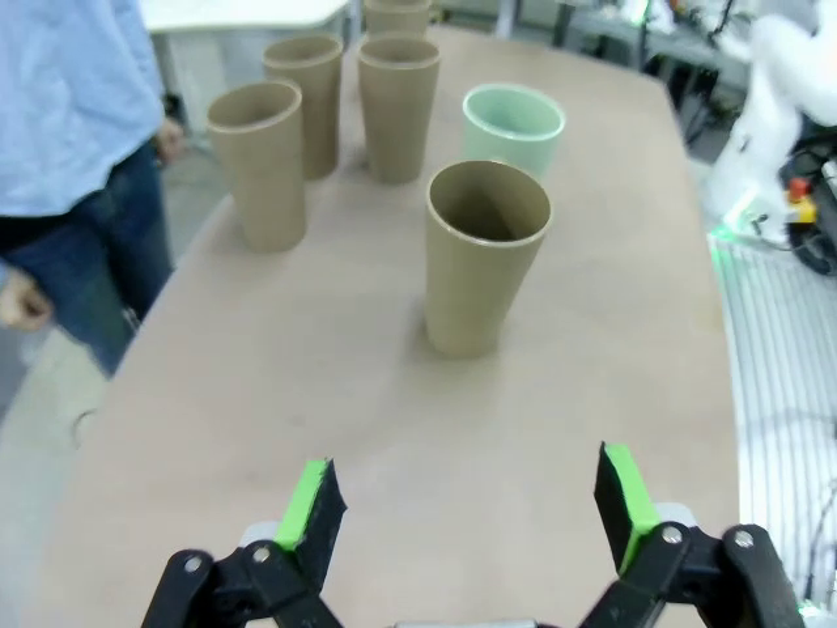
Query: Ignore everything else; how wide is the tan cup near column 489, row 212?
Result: roughly 7.4 cm
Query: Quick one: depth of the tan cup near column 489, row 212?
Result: roughly 36.6 cm
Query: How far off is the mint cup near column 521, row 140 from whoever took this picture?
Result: roughly 35.3 cm
